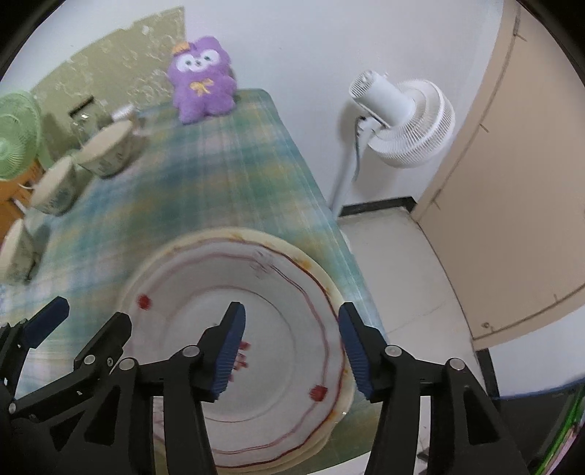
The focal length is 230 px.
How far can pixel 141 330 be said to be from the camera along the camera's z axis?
0.14 metres

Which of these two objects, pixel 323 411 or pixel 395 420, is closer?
pixel 395 420

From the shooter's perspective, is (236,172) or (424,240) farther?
(424,240)

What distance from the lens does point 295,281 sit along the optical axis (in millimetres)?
168

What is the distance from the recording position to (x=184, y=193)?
0.905 ft

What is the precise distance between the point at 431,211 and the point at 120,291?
4.294 ft

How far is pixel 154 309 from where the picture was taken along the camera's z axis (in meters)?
0.16

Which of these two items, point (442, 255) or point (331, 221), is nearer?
point (331, 221)

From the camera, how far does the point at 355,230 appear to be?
3.772 feet

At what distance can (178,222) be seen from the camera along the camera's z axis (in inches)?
9.90

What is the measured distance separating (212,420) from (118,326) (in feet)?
0.33

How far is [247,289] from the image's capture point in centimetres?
18.4

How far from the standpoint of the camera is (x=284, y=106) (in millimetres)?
559

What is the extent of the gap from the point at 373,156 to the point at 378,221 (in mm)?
441

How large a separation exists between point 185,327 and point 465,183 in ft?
3.74

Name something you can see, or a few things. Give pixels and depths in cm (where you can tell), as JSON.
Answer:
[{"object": "beige door", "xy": [512, 183]}, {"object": "white fan", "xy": [406, 121], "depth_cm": 44.3}]

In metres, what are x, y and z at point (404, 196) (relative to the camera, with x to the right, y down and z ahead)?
(0.656, -0.310, 1.166)

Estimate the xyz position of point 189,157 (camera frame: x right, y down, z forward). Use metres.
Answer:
(-0.164, -0.151, 0.317)
